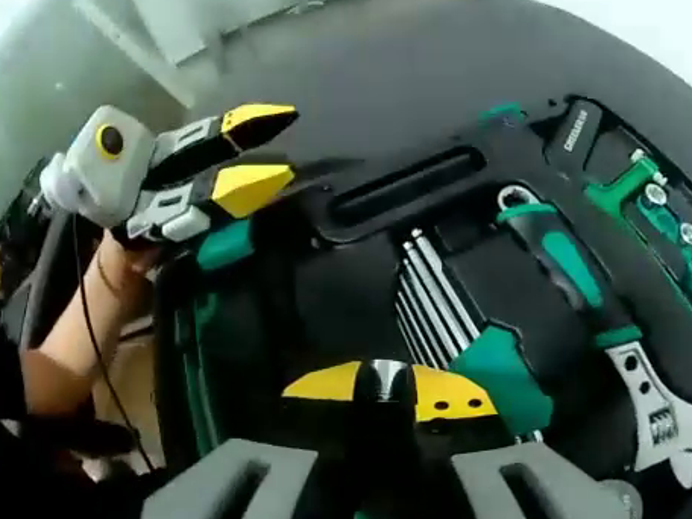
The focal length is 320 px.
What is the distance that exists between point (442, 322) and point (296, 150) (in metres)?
0.213

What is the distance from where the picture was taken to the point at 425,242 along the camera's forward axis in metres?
0.163

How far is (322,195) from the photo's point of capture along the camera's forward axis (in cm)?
19.5

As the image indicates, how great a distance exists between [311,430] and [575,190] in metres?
0.177

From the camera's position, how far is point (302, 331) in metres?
0.156

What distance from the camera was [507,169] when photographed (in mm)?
167

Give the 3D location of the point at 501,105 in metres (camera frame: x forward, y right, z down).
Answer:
(0.241, 0.138, -0.137)

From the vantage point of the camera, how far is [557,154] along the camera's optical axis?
0.533 feet

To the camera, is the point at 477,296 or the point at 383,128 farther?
the point at 383,128

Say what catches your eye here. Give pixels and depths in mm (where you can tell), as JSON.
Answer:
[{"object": "open toolbox", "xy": [361, 198], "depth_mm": 189}, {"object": "yellow guard", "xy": [325, 384], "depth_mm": 96}, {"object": "adjustable wrench", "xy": [657, 408]}, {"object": "dark table", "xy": [408, 55], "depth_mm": 337}]

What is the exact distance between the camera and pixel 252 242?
0.614ft

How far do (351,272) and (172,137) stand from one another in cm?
18.8

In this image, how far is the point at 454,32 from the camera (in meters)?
0.351

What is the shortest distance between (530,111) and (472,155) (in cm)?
6.7

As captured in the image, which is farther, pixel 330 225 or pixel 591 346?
pixel 330 225

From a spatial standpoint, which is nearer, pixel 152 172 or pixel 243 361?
pixel 243 361

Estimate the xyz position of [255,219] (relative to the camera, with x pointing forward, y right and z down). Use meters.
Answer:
(0.196, -0.057, -0.024)

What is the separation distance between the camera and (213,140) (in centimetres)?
20.6
